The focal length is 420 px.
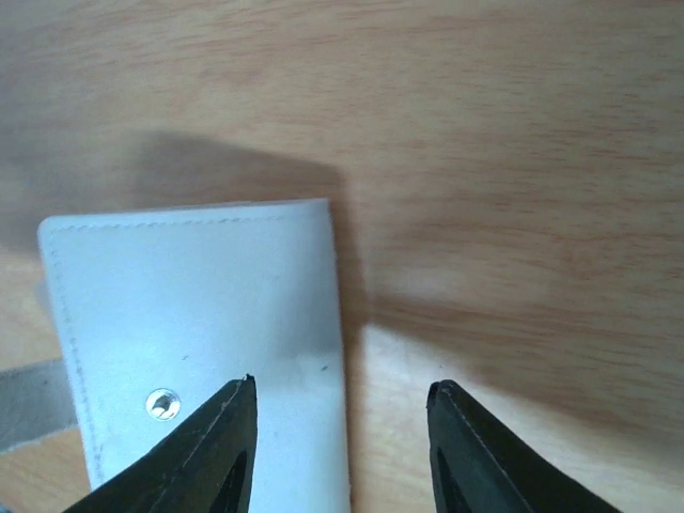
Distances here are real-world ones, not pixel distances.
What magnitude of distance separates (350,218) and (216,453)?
0.062 meters

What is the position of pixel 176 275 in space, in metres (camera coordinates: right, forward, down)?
(-0.039, 0.101, 0.005)

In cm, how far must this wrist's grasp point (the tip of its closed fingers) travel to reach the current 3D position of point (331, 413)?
2.2

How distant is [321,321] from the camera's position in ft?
0.355

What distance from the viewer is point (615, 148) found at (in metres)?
0.080

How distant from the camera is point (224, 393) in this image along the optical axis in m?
0.084

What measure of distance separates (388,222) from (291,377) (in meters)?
0.047

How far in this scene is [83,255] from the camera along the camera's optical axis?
0.103 metres

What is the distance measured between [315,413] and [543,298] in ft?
0.211

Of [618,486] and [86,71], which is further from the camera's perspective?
[86,71]

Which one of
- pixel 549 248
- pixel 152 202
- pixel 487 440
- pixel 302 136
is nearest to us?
pixel 487 440

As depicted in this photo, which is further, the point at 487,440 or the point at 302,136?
the point at 302,136

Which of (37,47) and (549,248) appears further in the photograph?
(37,47)

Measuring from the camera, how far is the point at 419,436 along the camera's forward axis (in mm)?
115

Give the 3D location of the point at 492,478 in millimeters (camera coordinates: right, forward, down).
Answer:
(23, 62, 33)

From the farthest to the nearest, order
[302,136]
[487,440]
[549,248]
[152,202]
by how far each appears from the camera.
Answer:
[152,202], [302,136], [549,248], [487,440]

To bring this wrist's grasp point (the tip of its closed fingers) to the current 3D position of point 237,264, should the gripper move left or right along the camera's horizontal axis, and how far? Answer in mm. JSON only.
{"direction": "left", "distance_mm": 25}

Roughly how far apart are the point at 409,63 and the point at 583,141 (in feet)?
0.131

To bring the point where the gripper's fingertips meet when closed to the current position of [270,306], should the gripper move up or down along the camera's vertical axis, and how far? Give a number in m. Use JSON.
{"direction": "up", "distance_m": 0.021}

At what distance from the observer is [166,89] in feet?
0.415

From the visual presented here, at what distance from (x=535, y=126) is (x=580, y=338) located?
0.046 meters

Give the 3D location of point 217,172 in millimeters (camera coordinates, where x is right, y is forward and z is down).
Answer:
(-36, 125, -24)

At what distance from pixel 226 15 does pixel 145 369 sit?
9.6 centimetres

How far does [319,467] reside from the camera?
0.383ft

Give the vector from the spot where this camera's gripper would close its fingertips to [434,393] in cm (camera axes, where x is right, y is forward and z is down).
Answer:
(2.1, 0.1, -0.2)

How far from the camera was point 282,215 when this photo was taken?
3.87 inches

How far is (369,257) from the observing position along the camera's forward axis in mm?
109
